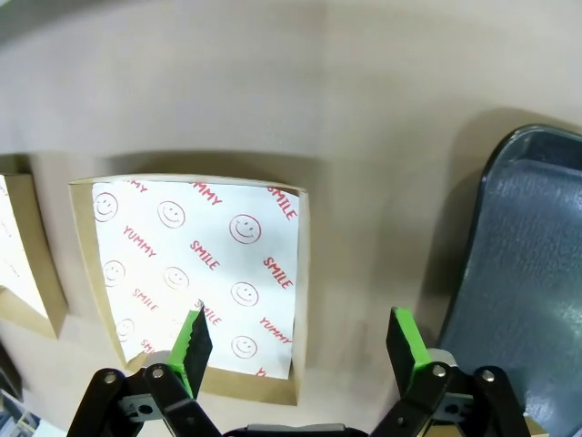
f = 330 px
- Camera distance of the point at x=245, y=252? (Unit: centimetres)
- It's 17.9 centimetres away.
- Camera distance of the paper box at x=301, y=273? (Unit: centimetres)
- It's 17.2 centimetres away.
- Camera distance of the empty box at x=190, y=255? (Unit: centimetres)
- It's 18.6 centimetres away.
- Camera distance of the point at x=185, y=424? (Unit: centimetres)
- It's 7.0 centimetres away.
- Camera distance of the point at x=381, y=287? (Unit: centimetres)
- It's 18.2 centimetres away.
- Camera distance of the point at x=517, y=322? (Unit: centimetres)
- It's 17.6 centimetres away.
